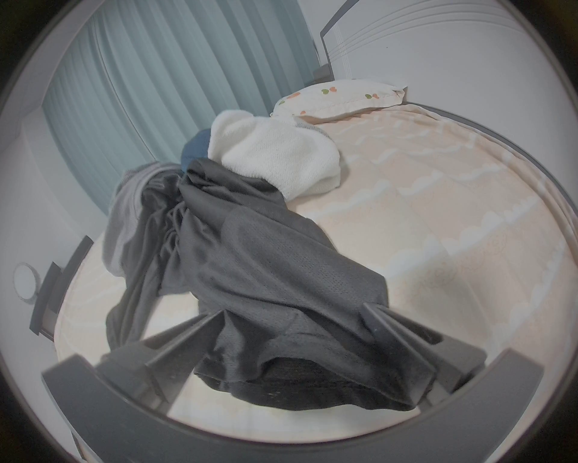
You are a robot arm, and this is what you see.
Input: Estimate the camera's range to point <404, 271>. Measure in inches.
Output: 3.4in.
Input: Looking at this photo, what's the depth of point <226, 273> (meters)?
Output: 0.102m.
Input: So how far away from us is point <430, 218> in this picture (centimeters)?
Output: 10.2cm.
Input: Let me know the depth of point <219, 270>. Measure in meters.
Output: 0.105m.
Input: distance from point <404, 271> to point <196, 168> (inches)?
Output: 8.2in.
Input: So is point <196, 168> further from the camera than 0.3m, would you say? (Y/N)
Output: N.
